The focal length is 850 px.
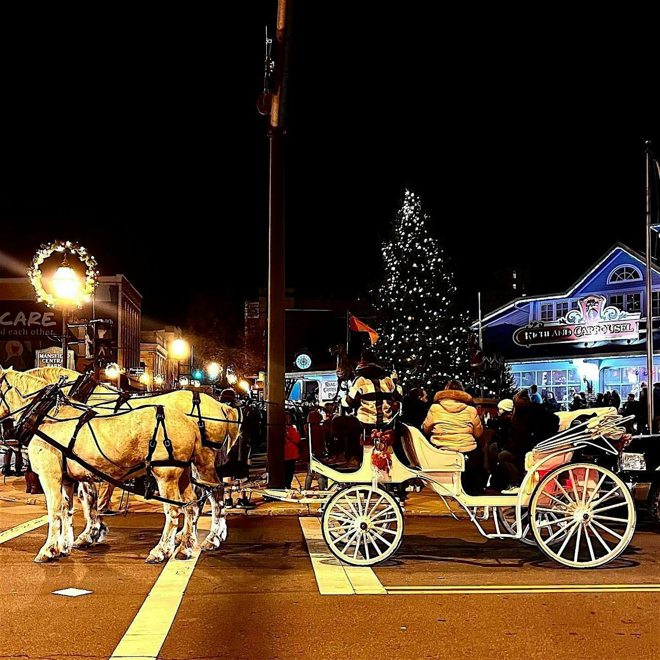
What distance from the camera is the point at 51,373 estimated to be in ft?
36.3

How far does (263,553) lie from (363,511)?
1.67m

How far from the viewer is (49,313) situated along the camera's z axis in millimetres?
59500

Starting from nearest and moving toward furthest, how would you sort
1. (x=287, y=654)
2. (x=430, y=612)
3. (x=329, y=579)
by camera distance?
(x=287, y=654), (x=430, y=612), (x=329, y=579)

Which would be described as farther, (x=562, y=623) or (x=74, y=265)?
(x=74, y=265)

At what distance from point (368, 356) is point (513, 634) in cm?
457

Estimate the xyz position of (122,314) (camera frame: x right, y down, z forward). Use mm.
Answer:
(-18243, -1329, 75000)

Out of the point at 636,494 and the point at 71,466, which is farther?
the point at 636,494

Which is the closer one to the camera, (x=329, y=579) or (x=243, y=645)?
(x=243, y=645)

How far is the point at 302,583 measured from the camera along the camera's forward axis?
28.6ft

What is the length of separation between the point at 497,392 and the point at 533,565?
24955 mm

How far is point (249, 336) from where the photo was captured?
261ft

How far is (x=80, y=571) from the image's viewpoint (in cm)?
929

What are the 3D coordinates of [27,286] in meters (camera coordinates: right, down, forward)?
(-22.79, -3.25, 64.25)

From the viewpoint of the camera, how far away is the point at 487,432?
15.2 m

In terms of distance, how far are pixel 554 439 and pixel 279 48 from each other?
576 centimetres

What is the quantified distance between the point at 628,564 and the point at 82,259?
12591mm

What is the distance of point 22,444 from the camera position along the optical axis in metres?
10.2

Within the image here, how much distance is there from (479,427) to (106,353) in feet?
26.1

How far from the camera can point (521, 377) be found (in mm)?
41062

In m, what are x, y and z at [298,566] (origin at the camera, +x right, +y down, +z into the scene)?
(-0.36, 2.67, 9.66)

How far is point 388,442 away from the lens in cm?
992

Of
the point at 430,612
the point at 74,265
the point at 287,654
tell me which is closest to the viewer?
the point at 287,654
